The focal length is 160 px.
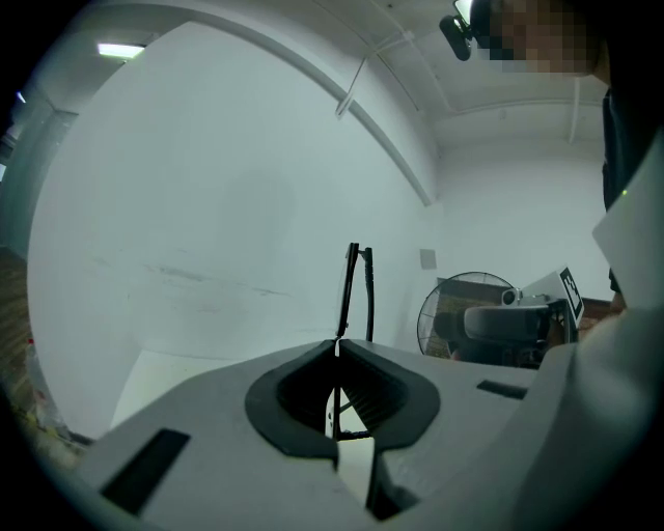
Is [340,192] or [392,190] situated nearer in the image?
[340,192]

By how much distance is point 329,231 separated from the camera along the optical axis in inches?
27.82

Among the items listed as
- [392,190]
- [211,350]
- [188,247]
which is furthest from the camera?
[392,190]

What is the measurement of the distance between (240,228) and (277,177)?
238 mm

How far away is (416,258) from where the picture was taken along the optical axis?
1343mm

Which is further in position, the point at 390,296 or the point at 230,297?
the point at 390,296

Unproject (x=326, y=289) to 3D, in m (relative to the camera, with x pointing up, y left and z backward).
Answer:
(-0.122, 0.033, -0.727)

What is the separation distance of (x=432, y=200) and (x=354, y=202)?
3.783 feet

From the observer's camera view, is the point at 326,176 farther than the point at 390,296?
No

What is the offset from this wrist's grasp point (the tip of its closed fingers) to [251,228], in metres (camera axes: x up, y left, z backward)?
(0.175, 0.291, -0.389)

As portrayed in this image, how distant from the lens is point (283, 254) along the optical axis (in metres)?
0.584

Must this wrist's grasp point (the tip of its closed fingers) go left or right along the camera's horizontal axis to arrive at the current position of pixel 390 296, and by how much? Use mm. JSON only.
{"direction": "right", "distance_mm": 412}

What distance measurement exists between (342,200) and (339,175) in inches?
5.03

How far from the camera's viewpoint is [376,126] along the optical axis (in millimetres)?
792

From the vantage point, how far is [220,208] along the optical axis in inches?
16.80

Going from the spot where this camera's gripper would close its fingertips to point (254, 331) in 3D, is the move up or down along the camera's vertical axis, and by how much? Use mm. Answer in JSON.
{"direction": "down", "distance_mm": 202}

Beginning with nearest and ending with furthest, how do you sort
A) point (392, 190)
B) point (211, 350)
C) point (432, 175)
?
point (211, 350), point (392, 190), point (432, 175)

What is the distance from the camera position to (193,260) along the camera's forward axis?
39.1 centimetres

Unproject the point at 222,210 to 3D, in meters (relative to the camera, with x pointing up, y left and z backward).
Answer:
(0.175, 0.359, -0.431)

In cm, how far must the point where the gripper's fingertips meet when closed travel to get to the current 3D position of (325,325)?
68.0

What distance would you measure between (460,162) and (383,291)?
190.1 centimetres

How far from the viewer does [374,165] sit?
2.860 ft

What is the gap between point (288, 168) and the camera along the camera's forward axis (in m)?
0.554

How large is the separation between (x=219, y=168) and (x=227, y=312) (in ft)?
1.604

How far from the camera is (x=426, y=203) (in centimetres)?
140.3

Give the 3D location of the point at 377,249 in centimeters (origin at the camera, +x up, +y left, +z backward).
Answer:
(9.0, -27.1, -94.6)

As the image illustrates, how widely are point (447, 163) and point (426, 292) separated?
1.641 meters
